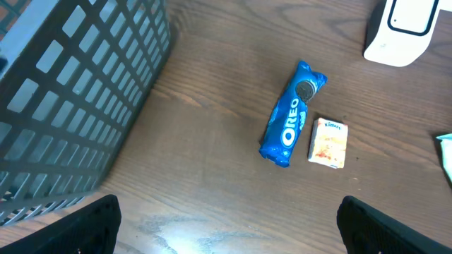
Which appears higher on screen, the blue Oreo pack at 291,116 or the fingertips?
The blue Oreo pack at 291,116
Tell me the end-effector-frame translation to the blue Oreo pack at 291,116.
Right 4.2 in, then down 3.2 in, then forward 11.2 in
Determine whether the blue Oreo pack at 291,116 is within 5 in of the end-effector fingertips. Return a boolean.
False
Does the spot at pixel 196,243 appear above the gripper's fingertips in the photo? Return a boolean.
False
